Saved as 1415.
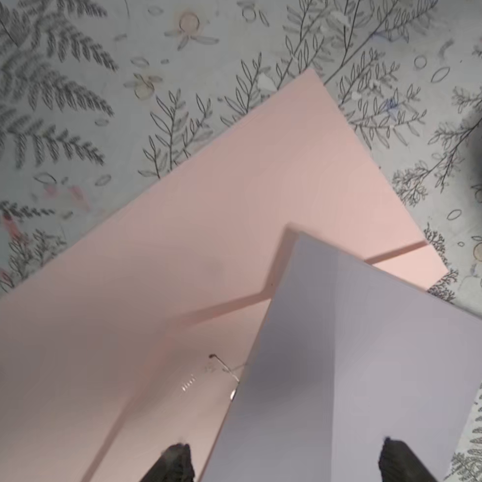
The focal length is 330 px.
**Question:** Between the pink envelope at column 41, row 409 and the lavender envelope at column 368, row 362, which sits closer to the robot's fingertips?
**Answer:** lavender envelope

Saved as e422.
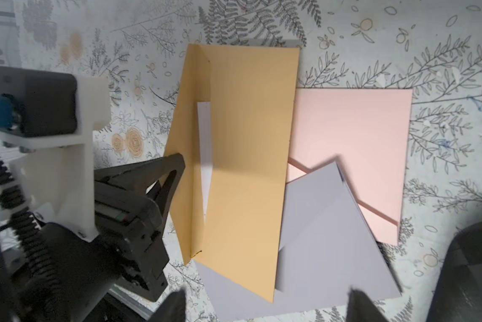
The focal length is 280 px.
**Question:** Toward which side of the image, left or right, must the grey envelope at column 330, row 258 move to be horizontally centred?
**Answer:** left

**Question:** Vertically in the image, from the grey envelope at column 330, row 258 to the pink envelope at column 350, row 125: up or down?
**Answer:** up

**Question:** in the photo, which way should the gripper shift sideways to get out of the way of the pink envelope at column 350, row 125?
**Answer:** left

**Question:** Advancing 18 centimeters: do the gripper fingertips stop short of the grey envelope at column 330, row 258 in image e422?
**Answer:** No

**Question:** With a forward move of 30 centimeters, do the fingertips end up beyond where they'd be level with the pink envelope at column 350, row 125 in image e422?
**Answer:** Yes

